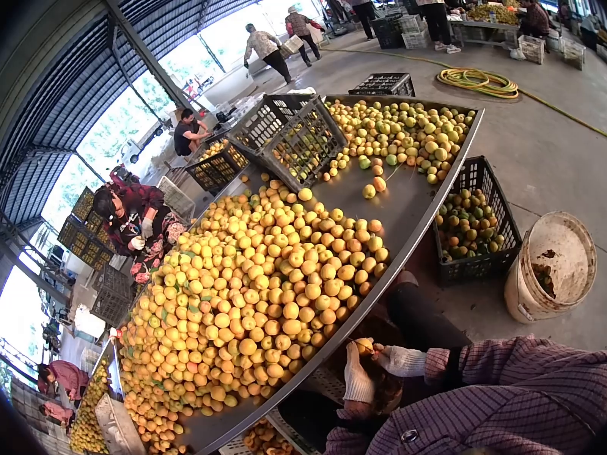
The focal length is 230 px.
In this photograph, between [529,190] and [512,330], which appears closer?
[512,330]

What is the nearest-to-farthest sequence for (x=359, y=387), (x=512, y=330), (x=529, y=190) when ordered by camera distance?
(x=359, y=387) → (x=512, y=330) → (x=529, y=190)

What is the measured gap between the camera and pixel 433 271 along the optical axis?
87.4cm

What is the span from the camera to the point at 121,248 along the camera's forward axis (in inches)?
49.37

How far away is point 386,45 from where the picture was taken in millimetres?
2270

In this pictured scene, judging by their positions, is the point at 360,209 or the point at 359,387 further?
the point at 360,209

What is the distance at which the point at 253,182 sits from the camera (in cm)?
126.2

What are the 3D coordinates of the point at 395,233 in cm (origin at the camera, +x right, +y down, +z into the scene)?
(27.8, 1.9, 66.4)

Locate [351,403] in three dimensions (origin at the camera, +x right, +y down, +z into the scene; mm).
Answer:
(94, 374, 380)

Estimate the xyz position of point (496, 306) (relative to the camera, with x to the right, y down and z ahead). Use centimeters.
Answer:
(76.1, 32.8, 64.9)

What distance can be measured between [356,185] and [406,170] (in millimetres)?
205

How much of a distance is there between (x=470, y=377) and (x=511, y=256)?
0.58 metres

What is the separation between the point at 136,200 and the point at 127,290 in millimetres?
857

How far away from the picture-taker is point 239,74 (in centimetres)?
379.9

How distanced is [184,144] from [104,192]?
7.224ft

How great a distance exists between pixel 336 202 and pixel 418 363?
64.3cm

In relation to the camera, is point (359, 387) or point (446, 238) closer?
point (359, 387)

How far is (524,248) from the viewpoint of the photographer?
448 mm

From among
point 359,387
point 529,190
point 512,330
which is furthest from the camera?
point 529,190

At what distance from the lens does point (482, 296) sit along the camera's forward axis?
70.5 cm

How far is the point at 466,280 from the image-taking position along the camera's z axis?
76.4 centimetres

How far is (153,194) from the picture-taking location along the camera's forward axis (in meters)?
1.34

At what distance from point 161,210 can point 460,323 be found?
179.6 cm
